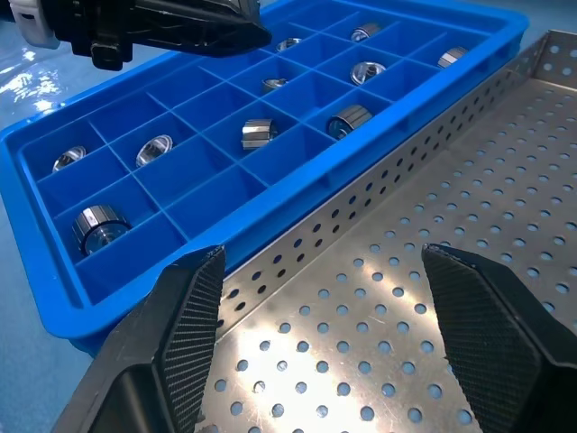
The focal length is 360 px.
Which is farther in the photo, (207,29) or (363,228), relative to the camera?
(363,228)

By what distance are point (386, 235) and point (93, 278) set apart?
18.4cm

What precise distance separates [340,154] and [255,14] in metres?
0.09

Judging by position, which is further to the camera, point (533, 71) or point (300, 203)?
point (533, 71)

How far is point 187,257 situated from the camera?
0.09 meters

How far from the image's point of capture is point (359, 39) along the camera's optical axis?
1.216 ft

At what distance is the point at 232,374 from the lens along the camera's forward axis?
0.19 m

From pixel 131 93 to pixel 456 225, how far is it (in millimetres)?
297

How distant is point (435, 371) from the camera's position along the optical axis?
0.18 m

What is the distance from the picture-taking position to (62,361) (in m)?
0.21

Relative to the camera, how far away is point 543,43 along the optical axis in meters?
0.31

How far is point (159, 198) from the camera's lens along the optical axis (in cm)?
27.3

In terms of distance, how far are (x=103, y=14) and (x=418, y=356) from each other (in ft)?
0.75

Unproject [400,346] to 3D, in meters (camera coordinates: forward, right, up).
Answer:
(0.188, 0.063, -0.071)

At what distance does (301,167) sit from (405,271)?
91 millimetres

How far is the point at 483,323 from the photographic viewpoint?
7.3 centimetres

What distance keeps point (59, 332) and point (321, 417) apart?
12.6 centimetres

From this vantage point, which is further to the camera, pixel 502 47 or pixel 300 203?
pixel 502 47

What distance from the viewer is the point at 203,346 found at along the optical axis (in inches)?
3.10

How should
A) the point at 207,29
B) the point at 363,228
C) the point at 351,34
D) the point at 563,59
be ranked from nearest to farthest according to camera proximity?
the point at 207,29 < the point at 363,228 < the point at 563,59 < the point at 351,34

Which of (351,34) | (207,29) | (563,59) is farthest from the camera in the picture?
(351,34)

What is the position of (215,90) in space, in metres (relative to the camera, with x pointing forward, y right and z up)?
(0.328, -0.062, 0.114)

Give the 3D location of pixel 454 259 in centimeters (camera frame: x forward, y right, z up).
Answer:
(8.6, 4.2, -1.1)
